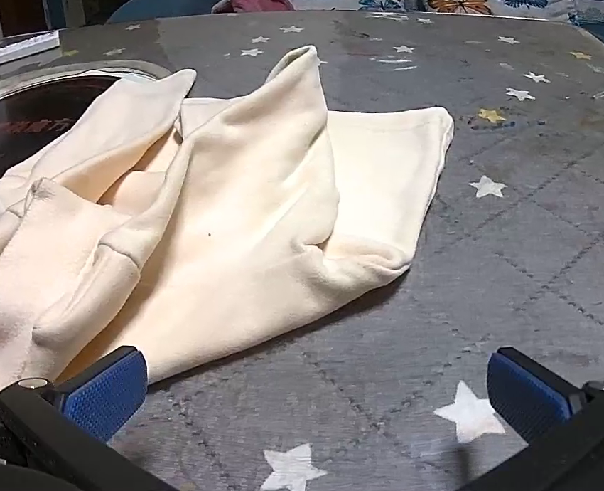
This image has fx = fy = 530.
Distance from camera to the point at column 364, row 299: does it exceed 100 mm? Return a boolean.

true

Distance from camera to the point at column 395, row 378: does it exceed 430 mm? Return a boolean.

false

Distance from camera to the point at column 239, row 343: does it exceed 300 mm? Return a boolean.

false

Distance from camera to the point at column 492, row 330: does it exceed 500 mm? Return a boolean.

false

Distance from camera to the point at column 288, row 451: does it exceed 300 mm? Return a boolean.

false

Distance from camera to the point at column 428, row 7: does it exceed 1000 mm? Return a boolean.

true

